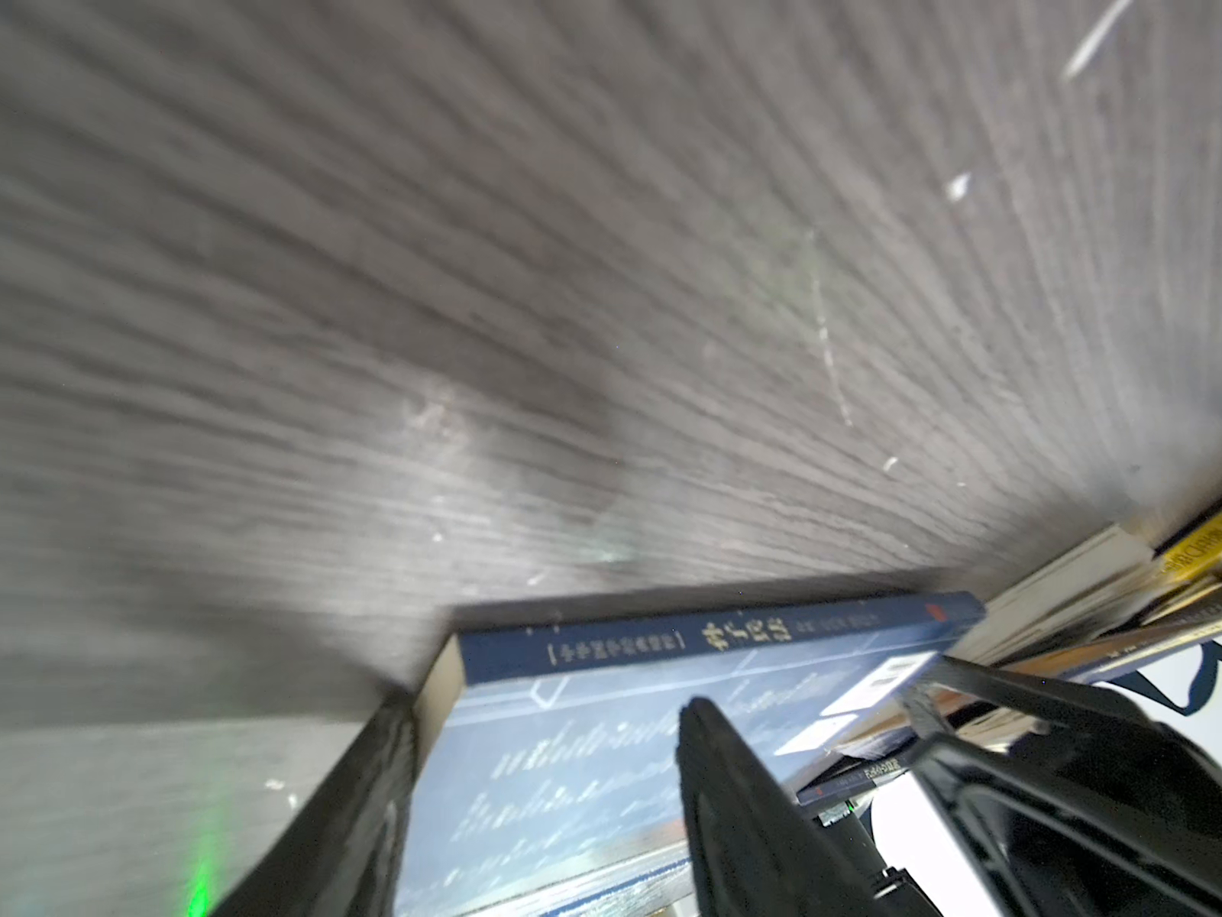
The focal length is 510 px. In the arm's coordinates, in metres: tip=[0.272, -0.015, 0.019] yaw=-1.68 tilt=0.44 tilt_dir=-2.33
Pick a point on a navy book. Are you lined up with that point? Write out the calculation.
Navy book: pixel (548, 708)
Going straight down, the gripper lands at: (538, 731)
Error right in the image: about 0.002 m
Error up in the image: about 0.007 m
Image right, in the arm's axes = (cos(yaw), sin(yaw)) = (cos(-1.68), sin(-1.68)) = (-0.109, -0.994)
Image up, in the arm's axes = (-sin(yaw), cos(yaw)) = (0.994, -0.109)
Move = error right * image right + error up * image up = 0.002 * (-0.109, -0.994) + 0.007 * (0.994, -0.109) = (0.007, -0.003) m
Target = tip + move = (0.272, -0.015) + (0.007, -0.003) = (0.279, -0.018) m
Distance to move = sqrt(0.007^2 + (-0.003)^2) = 0.008 m
Lined up (within 0.02 m)? 0.008 < 0.02, so yes
